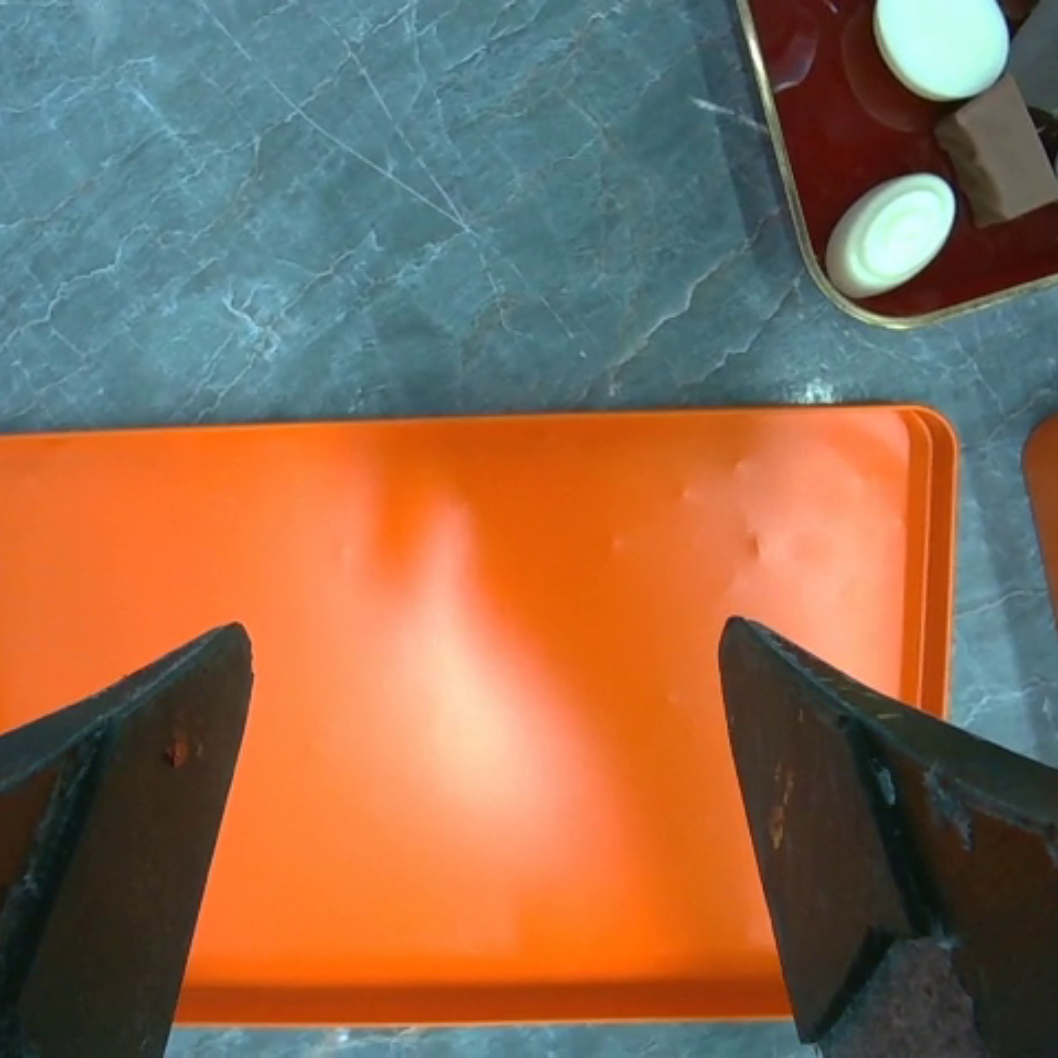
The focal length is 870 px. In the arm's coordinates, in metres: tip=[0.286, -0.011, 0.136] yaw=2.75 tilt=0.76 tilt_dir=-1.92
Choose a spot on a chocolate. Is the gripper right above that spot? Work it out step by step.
Chocolate: at (1006, 177)
Going straight down, the gripper lands at: (508, 541)
Error right in the picture ≈ 0.137 m
Error up in the picture ≈ 0.102 m
Picture right, in the arm's axes = (cos(yaw), sin(yaw)) = (cos(2.75), sin(2.75)) = (-0.924, 0.382)
Picture up, in the arm's axes = (-sin(yaw), cos(yaw)) = (-0.382, -0.924)
Move = error right · picture right + error up · picture up = 0.137 · (-0.924, 0.382) + 0.102 · (-0.382, -0.924) = (-0.166, -0.042) m
Target = tip + move = (0.286, -0.011) + (-0.166, -0.042) = (0.120, -0.053) m
Length of the move = √((-0.166)² + (-0.042)²) = 0.171 m
Lined up (within 0.02 m)? 0.171 ≥ 0.02, so no
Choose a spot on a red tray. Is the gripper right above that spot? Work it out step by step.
Red tray: at (849, 131)
Going straight down, the gripper lands at: (508, 541)
Error right in the picture ≈ 0.100 m
Error up in the picture ≈ 0.120 m
Picture right, in the arm's axes = (cos(yaw), sin(yaw)) = (cos(2.75), sin(2.75)) = (-0.924, 0.382)
Picture up, in the arm's axes = (-sin(yaw), cos(yaw)) = (-0.382, -0.924)
Move = error right · picture right + error up · picture up = 0.100 · (-0.924, 0.382) + 0.120 · (-0.382, -0.924) = (-0.138, -0.073) m
Target = tip + move = (0.286, -0.011) + (-0.138, -0.073) = (0.148, -0.084) m
Length of the move = √((-0.138)² + (-0.073)²) = 0.156 m
Lined up (within 0.02 m)? 0.156 ≥ 0.02, so no
